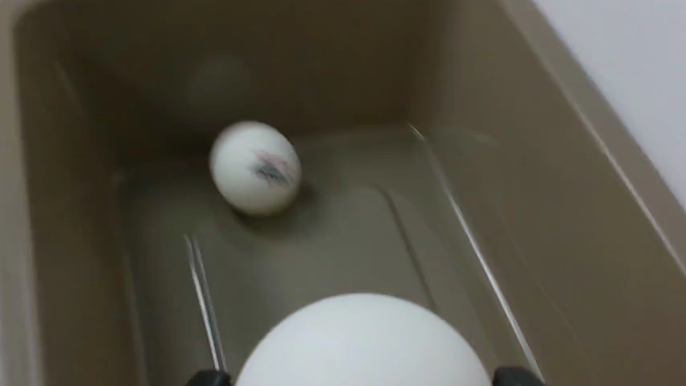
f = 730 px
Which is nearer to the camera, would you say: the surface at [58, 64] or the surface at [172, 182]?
The surface at [58, 64]

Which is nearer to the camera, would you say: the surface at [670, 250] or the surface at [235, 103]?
The surface at [670, 250]

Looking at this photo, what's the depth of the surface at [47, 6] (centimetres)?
Approximately 28.7 centimetres

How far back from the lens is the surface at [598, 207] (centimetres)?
Approximately 26.9 centimetres

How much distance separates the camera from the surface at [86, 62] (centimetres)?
Approximately 30.1 centimetres

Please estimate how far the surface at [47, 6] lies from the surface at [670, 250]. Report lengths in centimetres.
Approximately 24.4 centimetres

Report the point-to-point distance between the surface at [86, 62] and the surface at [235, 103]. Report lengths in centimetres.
Approximately 6.8 centimetres

